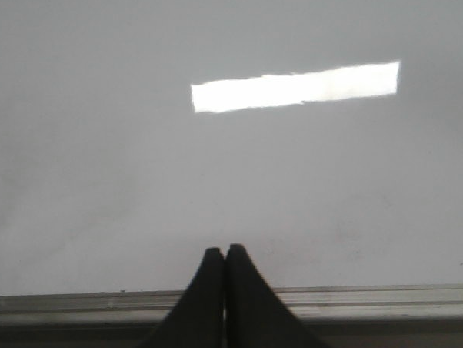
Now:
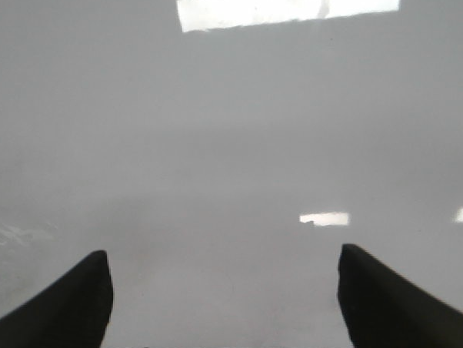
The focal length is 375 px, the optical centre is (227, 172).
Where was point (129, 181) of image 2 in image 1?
[120, 112]
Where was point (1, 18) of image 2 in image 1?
out of view
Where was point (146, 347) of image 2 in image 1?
[123, 291]
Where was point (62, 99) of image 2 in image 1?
[62, 39]
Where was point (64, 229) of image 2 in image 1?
[47, 162]
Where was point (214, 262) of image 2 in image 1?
[206, 192]
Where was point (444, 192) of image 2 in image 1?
[454, 111]
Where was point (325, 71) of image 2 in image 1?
[320, 5]
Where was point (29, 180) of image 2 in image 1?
[18, 114]
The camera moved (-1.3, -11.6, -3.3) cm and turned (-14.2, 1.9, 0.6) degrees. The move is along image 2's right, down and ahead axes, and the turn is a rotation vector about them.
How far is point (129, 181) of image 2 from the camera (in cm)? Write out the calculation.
Same point in image 1: (120, 112)
Lens distortion: small
Corrected for the turn = (120, 112) rotated by (14.2, -1.9, -0.6) degrees = (97, 11)
Disparity in y = 11 − 181 = -170 px
Pixels from centre = 11 − 172 = -161 px
Depth = (focal length × move down − pixels from centre × move ahead) ÷ disparity = (375 × (-11.6) − (-161) × (-3.3)) ÷ (-170) = (-4350 − 531.3) ÷ (-170) = -4881.3 ÷ (-170) = 28.7 cm
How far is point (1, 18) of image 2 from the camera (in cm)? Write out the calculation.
Same point in image 1: out of view, so can't triangulate
Estimated depth ≈ 29.8 cm
